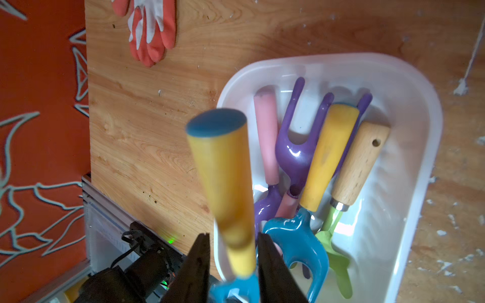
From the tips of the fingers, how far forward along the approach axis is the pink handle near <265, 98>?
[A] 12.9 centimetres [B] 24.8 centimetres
[A]
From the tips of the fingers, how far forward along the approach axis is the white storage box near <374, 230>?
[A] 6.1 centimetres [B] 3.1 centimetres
[A]
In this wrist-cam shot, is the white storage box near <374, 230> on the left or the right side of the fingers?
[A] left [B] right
[B]
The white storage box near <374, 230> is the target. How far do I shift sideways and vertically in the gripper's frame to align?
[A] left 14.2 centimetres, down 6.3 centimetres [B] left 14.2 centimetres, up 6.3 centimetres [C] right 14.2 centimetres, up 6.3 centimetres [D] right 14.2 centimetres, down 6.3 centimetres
[D]
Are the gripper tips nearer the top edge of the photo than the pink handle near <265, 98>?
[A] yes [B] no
[B]
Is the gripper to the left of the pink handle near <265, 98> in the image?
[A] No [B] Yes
[B]
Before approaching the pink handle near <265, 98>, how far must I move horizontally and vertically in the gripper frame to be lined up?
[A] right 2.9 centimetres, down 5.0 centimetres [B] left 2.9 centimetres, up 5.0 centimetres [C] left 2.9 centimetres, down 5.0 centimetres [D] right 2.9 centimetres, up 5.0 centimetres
[D]
